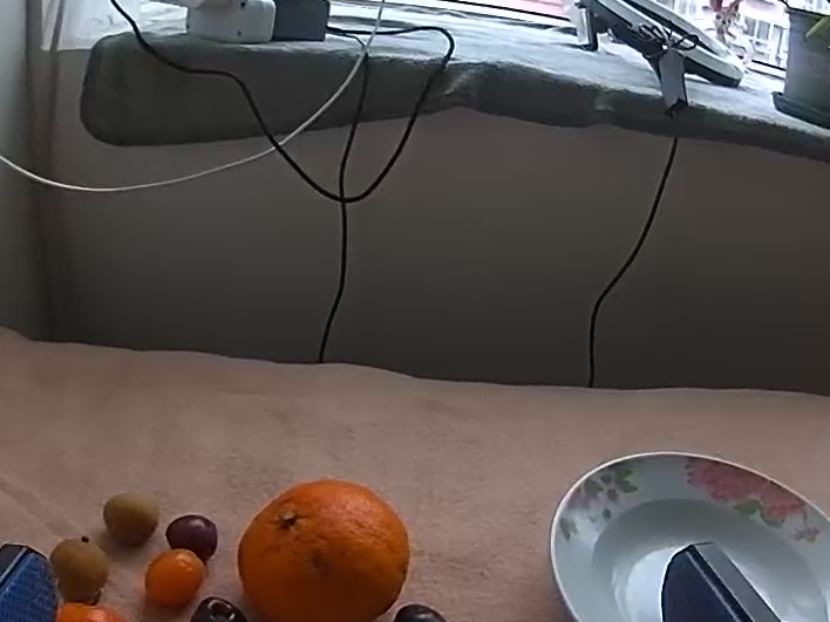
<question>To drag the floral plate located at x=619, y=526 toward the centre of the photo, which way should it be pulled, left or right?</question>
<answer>left</answer>
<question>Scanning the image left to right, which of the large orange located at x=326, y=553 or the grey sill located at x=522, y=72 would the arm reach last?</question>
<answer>the grey sill</answer>
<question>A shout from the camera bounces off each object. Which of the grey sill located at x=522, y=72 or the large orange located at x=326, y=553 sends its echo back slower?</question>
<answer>the grey sill</answer>
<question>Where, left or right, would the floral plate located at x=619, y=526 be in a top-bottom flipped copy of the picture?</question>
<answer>right</answer>
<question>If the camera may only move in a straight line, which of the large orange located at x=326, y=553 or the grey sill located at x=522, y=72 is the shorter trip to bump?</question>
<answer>the large orange</answer>
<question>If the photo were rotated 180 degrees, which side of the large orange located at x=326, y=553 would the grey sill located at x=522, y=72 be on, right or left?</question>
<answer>left</answer>
